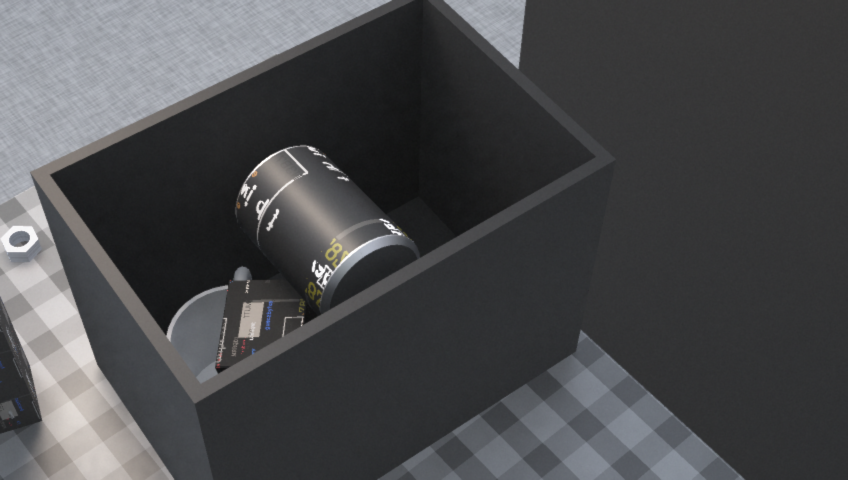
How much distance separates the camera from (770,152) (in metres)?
1.212

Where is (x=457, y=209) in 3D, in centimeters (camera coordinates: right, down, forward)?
(2.6, -2.4, 99.4)

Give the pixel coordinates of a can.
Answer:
[319,227]

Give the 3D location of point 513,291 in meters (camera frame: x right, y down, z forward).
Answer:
(0.058, 0.034, 0.821)

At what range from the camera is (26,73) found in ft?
6.775

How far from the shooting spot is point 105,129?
78.44 inches

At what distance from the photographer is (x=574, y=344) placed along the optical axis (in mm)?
947

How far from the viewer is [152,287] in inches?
35.72

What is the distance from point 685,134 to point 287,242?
642mm

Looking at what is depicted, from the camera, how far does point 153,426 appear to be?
2.780 ft

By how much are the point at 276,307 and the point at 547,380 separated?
0.234 m

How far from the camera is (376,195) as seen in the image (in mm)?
1006

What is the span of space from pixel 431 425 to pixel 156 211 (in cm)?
24.1

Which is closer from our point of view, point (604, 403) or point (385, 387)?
point (385, 387)

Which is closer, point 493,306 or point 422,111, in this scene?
point 493,306

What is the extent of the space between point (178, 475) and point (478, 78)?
34.0cm

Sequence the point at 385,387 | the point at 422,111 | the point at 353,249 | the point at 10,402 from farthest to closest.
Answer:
the point at 422,111
the point at 10,402
the point at 385,387
the point at 353,249

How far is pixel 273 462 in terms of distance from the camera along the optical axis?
2.541 ft
